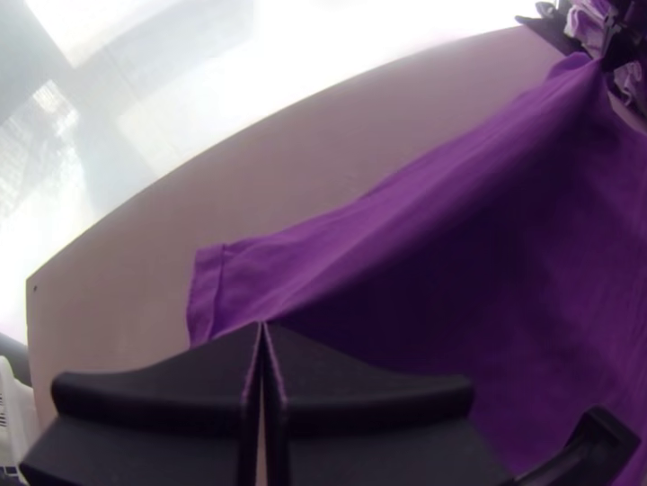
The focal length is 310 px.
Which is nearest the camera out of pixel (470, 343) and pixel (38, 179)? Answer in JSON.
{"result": "pixel (470, 343)"}

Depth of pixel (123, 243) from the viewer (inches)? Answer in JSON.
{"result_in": 9.9}

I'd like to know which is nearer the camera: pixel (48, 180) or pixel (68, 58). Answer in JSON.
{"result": "pixel (68, 58)"}

